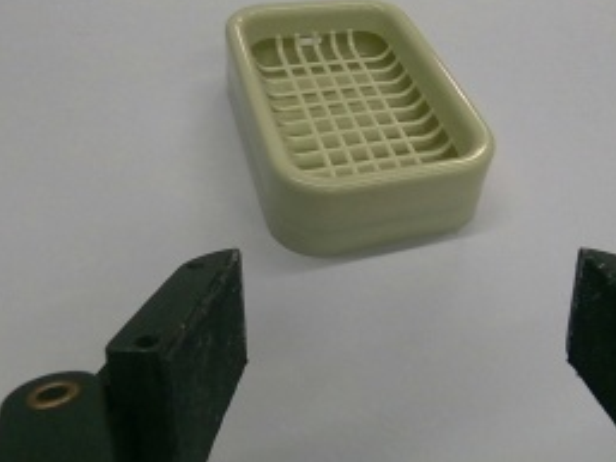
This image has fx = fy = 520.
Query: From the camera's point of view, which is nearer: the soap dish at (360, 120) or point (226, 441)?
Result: Point (226, 441).
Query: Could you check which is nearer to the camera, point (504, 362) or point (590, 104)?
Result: Point (504, 362).
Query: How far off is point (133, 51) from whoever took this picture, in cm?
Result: 27.3 cm.
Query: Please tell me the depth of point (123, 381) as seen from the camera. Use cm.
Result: 6.9 cm.
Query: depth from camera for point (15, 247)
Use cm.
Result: 19.1 cm.
